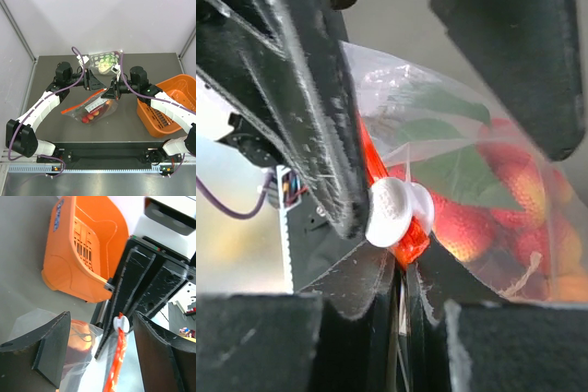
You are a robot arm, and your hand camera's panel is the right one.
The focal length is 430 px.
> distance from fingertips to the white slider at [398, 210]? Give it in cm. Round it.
Around 4 cm.
